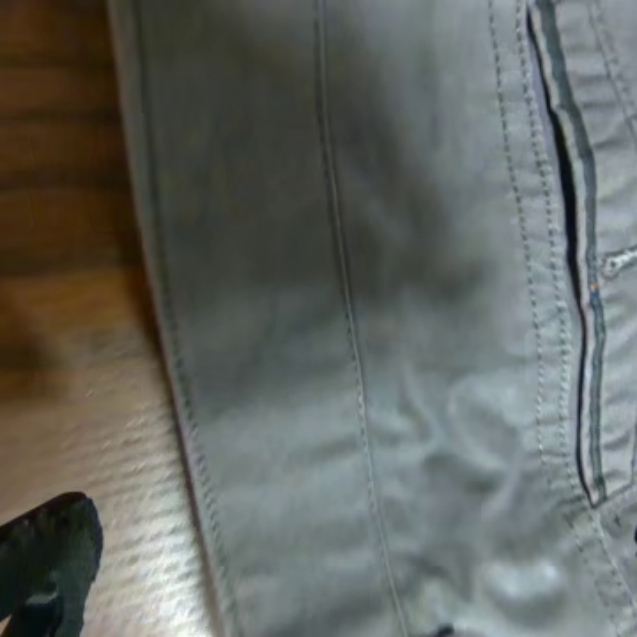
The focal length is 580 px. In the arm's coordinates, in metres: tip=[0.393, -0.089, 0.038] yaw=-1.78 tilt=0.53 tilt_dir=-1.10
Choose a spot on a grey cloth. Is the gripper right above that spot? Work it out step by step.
Grey cloth: pixel (538, 227)
Going straight down, the gripper lands at: (289, 439)
Error right in the image ≈ 0.066 m
Error up in the image ≈ 0.051 m
Image right, in the arm's axes = (cos(yaw), sin(yaw)) = (cos(-1.78), sin(-1.78)) = (-0.208, -0.978)
Image up, in the arm's axes = (-sin(yaw), cos(yaw)) = (0.978, -0.208)
Move = error right × image right + error up × image up = 0.066 × (-0.208, -0.978) + 0.051 × (0.978, -0.208) = (0.036, -0.075) m
Goal = tip + move = (0.393, -0.089) + (0.036, -0.075) = (0.429, -0.164) m
Length of the move = √(0.036² + (-0.075)²) = 0.083 m
Lined up (within 0.02 m)? 0.083 ≥ 0.02, so no
